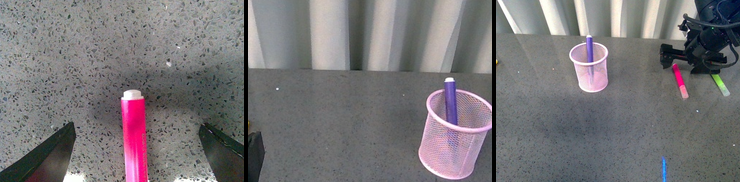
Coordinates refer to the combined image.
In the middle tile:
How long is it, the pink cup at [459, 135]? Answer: 12.5 cm.
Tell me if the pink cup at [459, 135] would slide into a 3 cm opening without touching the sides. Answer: Nope.
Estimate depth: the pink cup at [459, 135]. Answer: 35.4 cm.
